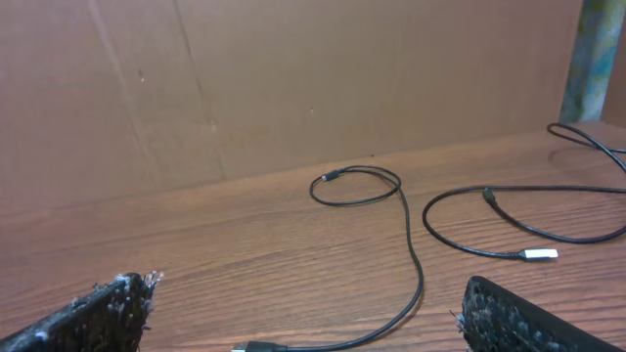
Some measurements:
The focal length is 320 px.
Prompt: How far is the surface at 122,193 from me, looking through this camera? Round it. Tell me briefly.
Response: The depth is 66 centimetres.

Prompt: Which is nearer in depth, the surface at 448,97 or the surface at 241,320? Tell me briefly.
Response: The surface at 241,320.

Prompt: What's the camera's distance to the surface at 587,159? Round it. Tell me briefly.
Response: Depth: 48 centimetres.

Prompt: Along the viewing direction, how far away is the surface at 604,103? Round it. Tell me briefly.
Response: Its depth is about 59 centimetres.

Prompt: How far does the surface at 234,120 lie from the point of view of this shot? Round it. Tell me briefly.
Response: 60 centimetres from the camera.

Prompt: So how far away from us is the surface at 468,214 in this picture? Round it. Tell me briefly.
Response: Depth: 41 centimetres.

